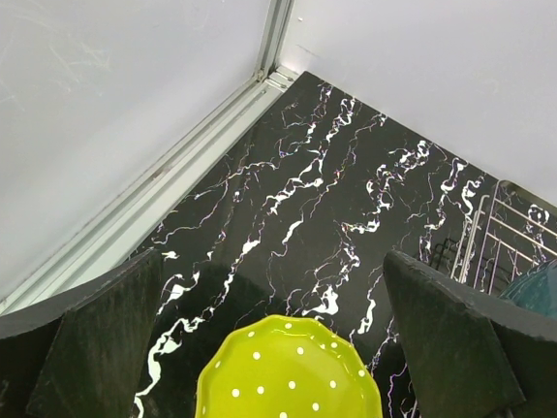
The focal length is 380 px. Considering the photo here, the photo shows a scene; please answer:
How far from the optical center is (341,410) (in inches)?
15.19

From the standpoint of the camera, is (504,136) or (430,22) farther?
(504,136)

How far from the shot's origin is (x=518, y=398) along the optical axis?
68 millimetres

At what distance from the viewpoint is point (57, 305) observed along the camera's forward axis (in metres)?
0.09

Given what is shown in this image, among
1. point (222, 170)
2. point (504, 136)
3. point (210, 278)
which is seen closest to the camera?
point (210, 278)

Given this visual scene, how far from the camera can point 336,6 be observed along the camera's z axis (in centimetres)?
63.4

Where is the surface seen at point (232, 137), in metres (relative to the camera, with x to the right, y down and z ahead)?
(-0.074, -0.114, 0.604)

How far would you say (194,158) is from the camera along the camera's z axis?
572 millimetres

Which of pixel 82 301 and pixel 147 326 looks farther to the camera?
pixel 147 326

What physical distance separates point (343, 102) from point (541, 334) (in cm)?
69.3

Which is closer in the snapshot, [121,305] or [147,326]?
[121,305]

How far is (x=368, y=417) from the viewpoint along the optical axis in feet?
1.26

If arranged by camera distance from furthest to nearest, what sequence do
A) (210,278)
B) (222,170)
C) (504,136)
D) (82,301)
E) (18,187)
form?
(504,136) > (222,170) > (210,278) > (18,187) > (82,301)

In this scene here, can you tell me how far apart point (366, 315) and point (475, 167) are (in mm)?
405

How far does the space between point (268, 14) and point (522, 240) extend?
0.58 metres

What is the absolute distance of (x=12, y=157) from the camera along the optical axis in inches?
13.47

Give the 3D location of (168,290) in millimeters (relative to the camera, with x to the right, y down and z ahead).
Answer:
(-127, 94, 435)

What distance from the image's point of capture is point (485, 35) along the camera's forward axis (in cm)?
55.7

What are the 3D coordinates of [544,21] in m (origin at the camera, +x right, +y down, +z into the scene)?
(0.366, -0.257, 0.513)

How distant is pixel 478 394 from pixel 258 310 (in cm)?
38.3

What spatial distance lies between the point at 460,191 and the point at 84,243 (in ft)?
1.96

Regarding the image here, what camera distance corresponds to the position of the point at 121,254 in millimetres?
448

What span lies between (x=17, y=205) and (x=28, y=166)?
4.4cm
